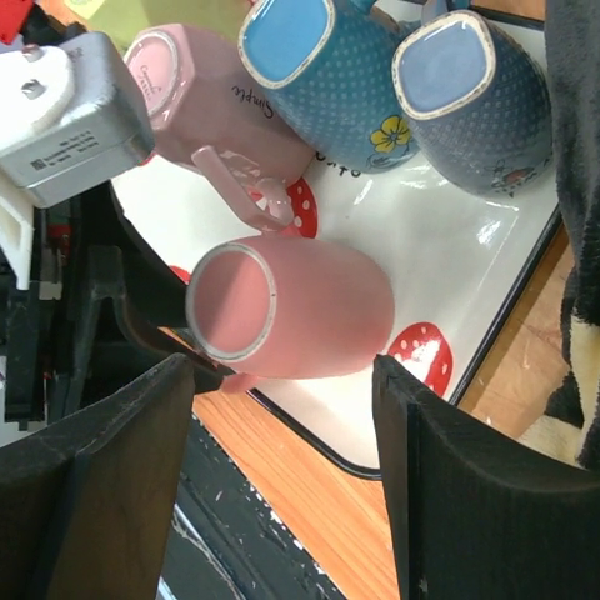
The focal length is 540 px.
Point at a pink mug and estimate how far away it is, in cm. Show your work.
Location: (224, 136)
Edge pixels: (143, 30), (289, 223)
Apparent size = √((289 - 143)² + (223 - 30)²) = 242 px
Physical size ≈ 13.4 cm
Depth = focal length · physical size / apparent size = 540 · 13.4 / 242 = 29.9 cm
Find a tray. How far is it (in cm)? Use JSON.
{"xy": [456, 244], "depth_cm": 30.2}
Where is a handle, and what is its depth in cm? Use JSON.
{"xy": [273, 219], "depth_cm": 32.5}
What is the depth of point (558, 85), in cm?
19.9
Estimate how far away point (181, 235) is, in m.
0.421
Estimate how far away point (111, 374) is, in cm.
23.1
